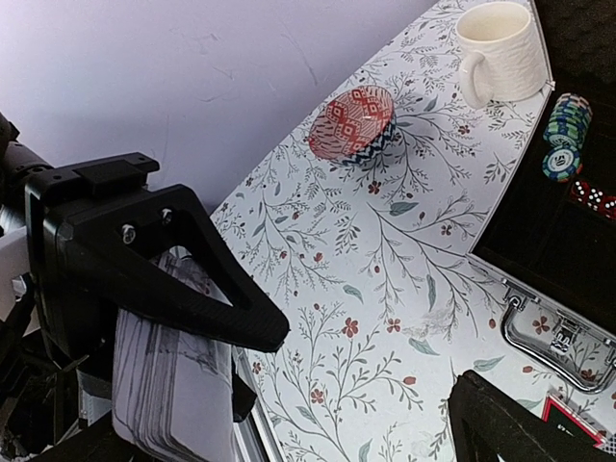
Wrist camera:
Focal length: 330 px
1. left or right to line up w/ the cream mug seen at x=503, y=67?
I'm going with right.
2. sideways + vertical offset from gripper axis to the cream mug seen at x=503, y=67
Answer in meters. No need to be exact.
You'd move 0.20 m right and 0.12 m up.
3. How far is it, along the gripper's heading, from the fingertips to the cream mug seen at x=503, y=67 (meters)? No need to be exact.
It's 0.25 m.
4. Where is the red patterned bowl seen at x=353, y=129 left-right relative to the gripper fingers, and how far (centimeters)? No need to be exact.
Looks like 6 cm right.
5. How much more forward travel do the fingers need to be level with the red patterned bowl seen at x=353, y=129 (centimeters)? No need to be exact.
Close to 38 cm.
